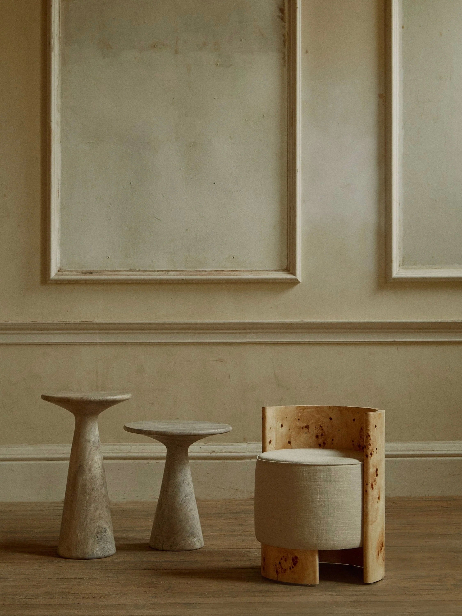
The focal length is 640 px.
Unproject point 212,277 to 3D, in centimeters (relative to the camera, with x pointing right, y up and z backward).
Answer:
(-9, 16, -330)

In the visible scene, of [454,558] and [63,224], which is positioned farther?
[63,224]

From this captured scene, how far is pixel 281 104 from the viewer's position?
3.35m

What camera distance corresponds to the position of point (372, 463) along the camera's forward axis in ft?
6.69

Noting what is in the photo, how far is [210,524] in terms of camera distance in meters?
2.77

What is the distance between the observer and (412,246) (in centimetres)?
336

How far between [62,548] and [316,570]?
940 millimetres

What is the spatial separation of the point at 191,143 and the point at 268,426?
173 centimetres

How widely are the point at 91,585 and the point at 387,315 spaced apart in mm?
2023

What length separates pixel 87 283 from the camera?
3301 millimetres

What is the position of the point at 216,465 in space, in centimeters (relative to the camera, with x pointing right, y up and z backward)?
(-7, -81, -327)

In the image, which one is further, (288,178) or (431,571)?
(288,178)

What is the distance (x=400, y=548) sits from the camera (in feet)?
7.91

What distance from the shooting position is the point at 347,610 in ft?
5.98

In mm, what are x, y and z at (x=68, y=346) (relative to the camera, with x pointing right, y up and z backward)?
(-846, -203, -3303)

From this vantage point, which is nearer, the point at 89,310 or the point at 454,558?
the point at 454,558

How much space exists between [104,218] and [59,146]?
441 mm

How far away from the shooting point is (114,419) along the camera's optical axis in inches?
130

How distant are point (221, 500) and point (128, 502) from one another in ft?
1.55

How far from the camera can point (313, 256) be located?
11.0 feet

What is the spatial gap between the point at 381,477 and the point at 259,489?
16.0 inches
